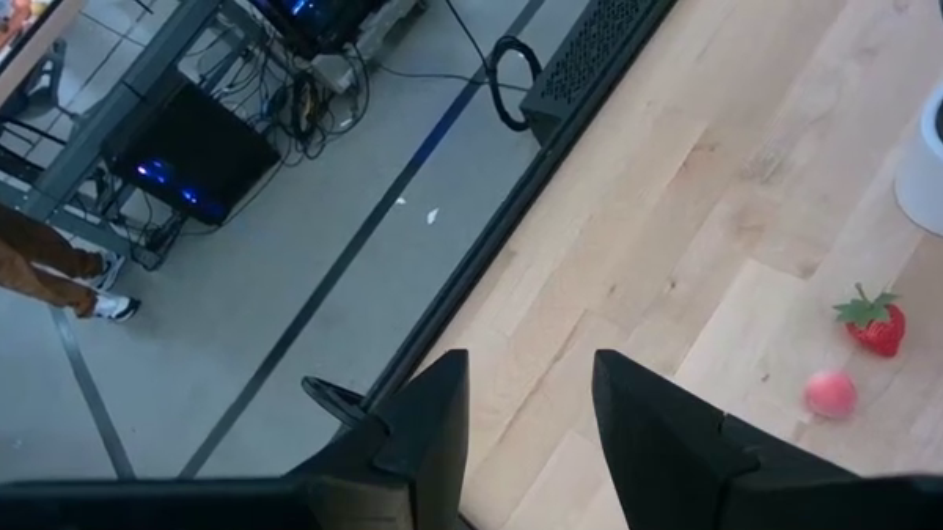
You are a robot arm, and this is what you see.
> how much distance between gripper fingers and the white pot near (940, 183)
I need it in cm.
36.9
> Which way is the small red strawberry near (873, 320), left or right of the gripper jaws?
right
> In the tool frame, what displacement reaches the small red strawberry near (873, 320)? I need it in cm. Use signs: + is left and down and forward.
(-24.5, 7.9, 21.2)
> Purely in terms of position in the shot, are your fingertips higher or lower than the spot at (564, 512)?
Higher
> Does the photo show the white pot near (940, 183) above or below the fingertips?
Above
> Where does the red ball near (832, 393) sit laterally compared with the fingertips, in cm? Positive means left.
-21.5
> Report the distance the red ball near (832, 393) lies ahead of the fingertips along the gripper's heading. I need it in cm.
19.2
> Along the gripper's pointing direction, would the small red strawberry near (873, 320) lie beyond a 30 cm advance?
No
